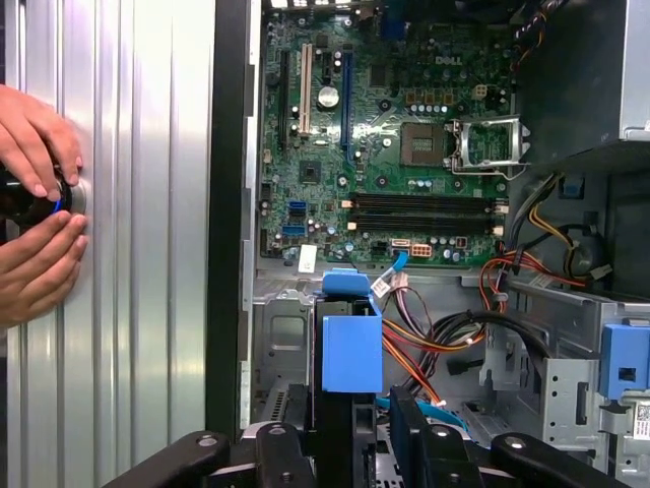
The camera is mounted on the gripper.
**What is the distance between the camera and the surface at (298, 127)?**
It's roughly 38.9 centimetres from the lens.

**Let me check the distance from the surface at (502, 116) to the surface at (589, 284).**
They're about 18.8 centimetres apart.

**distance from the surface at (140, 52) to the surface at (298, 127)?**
Looks like 18.6 centimetres.

